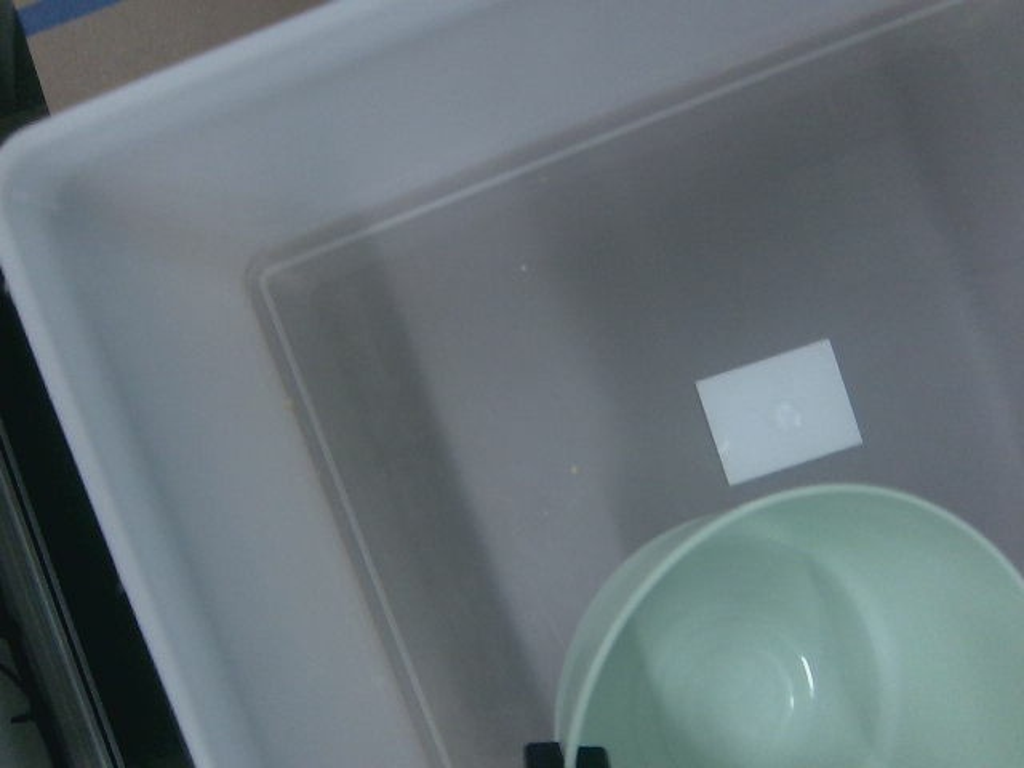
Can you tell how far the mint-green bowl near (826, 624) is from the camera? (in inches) Its depth is about 8.3 in.
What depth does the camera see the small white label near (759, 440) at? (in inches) I'd estimate 9.4 in.
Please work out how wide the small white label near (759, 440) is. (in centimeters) Close to 4.5 cm.
